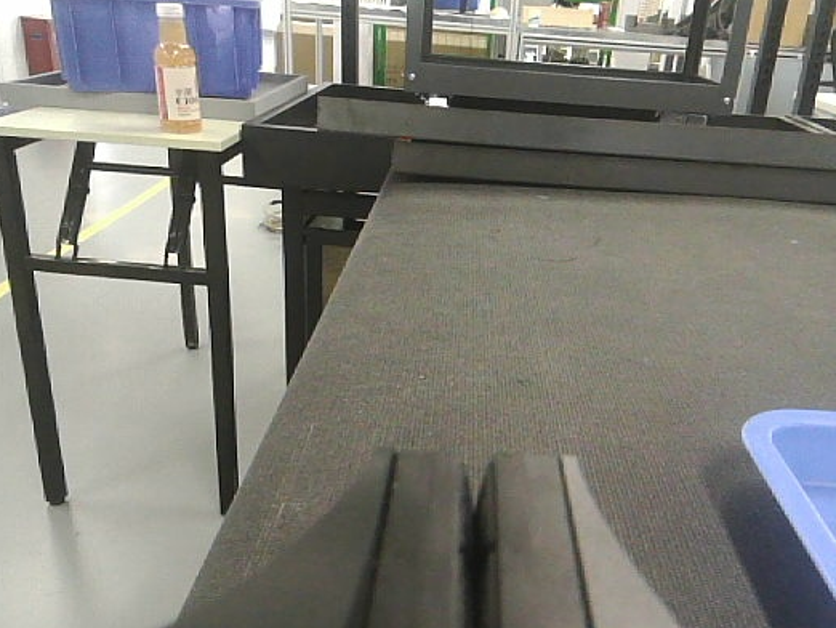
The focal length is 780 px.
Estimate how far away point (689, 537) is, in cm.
34.4
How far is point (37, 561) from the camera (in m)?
1.56
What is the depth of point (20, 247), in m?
1.49
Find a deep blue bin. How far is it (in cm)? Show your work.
Pixel: (143, 37)
Edges: (58, 44), (261, 44)
Size in the image = 261 - 58 = 203 px
True size ~ 33.0 cm
Depth = focal length * true size / size in the image = 780 * 33.0 / 203 = 126.8 cm
